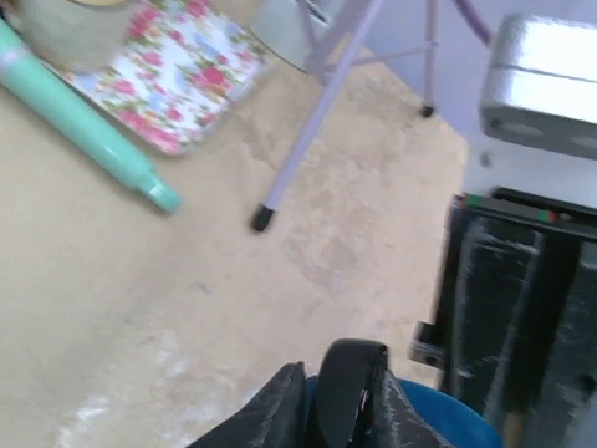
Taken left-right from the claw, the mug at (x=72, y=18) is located 0.23 m left.
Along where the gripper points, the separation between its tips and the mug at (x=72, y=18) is 0.37 m.
